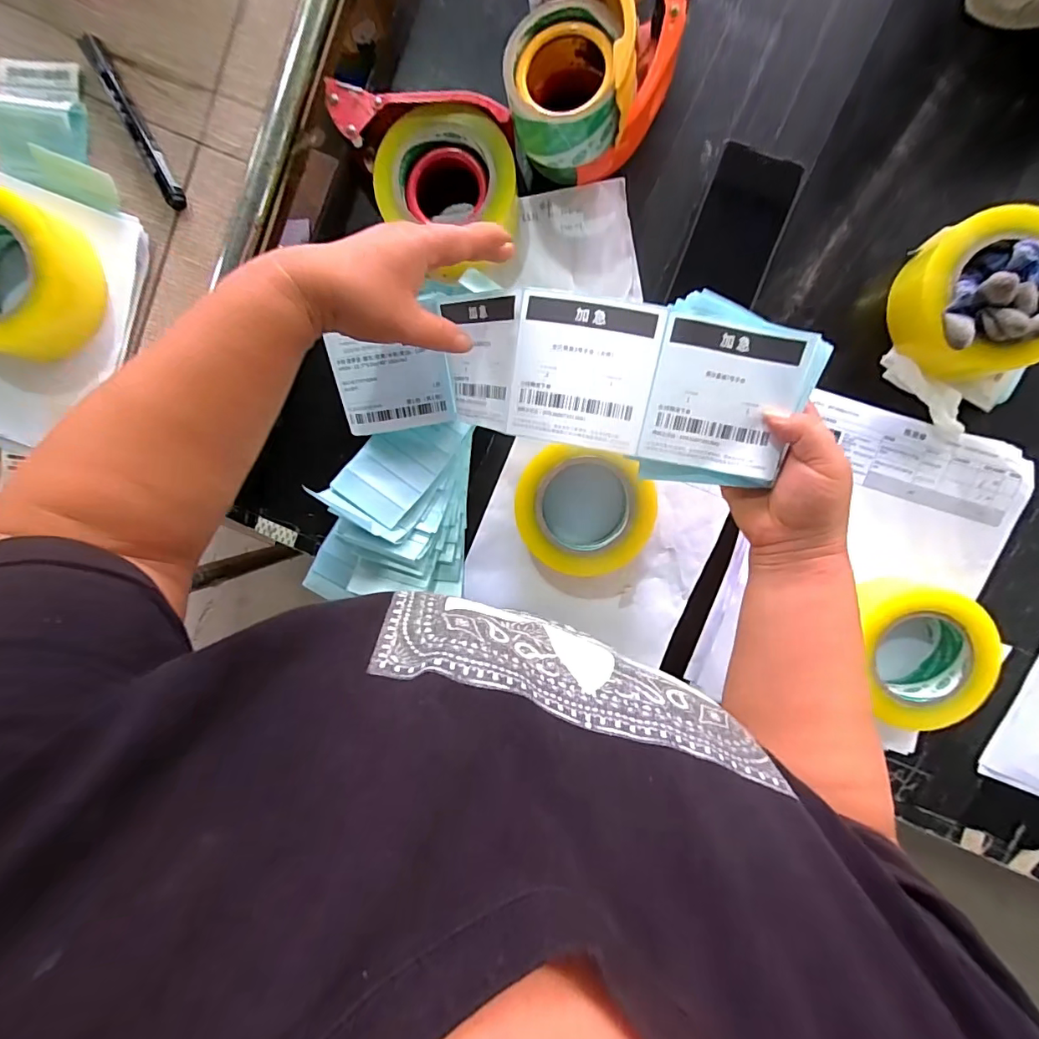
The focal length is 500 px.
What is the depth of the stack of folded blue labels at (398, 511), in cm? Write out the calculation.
Opposite edges: (387, 433), (387, 592)
Real size across the line of sight ~ 14.6 cm
Apparent size = 592 - 433 = 159 px
Depth = focal length * real size / apparent size = 500 * 14.6 / 159 = 45.9 cm
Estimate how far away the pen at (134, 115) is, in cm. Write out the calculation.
Opposite edges: (85, 34), (183, 209)
Real size across the line of sight ~ 16.6 cm
Apparent size = sqrt((183 - 85)**2 + (209 - 34)**2) = 201 px
Depth = focal length * real size / apparent size = 500 * 16.6 / 201 = 41.3 cm
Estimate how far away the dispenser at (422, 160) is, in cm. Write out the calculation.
Opposite edges: (330, 119), (513, 134)
Real size across the line of sight ~ 15.8 cm
Apparent size = sqrt((513 - 330)**2 + (134 - 119)**2) = 184 px
Depth = focal length * real size / apparent size = 500 * 15.8 / 184 = 42.9 cm
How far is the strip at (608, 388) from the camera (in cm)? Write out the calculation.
Opposite edges: (323, 337), (820, 379)
Real size across the line of sight ~ 38.0 cm
Apparent size = sqrt((820 - 323)**2 + (379 - 337)**2) = 499 px
Depth = focal length * real size / apparent size = 500 * 38.0 / 499 = 38.1 cm
